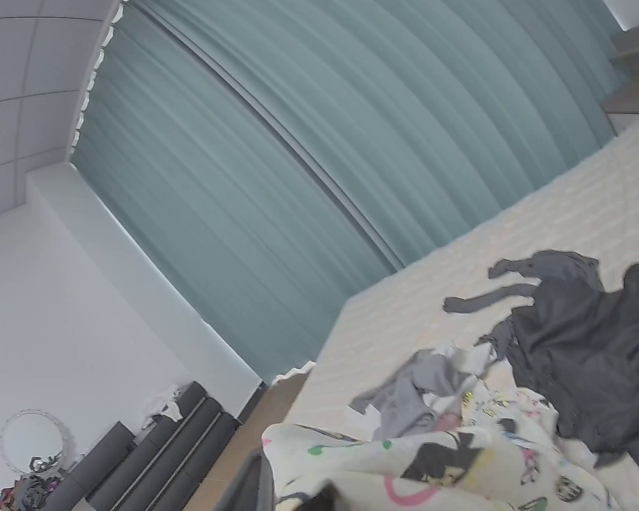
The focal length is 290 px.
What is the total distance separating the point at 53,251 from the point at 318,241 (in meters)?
2.352

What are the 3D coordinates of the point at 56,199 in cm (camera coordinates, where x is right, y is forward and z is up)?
(-219.8, 181.7, 57.6)

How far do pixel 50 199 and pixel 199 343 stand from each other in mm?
1830

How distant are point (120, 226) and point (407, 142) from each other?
7.668 ft

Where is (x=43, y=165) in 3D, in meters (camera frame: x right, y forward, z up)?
(-2.426, 1.833, 0.937)

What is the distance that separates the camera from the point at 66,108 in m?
1.663

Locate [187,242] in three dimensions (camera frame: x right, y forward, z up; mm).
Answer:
(-984, 2014, 119)

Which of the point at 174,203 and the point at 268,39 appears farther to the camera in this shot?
the point at 174,203

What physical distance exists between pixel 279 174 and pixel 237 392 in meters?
1.763

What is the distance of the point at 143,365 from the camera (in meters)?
1.987

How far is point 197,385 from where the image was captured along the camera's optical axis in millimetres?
1953

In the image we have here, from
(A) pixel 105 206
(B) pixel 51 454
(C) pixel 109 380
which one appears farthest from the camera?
(A) pixel 105 206

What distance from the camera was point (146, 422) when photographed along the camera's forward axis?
1676mm

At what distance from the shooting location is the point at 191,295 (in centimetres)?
222.7

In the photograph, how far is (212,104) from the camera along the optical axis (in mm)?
1523

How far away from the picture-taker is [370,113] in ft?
4.388

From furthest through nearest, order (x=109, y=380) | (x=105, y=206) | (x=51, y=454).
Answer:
(x=105, y=206)
(x=109, y=380)
(x=51, y=454)

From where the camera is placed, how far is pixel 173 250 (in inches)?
82.21

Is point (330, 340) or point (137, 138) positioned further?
point (137, 138)

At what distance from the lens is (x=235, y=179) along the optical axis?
168.8cm

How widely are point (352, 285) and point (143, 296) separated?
163.3cm

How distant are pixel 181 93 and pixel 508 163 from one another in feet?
5.988
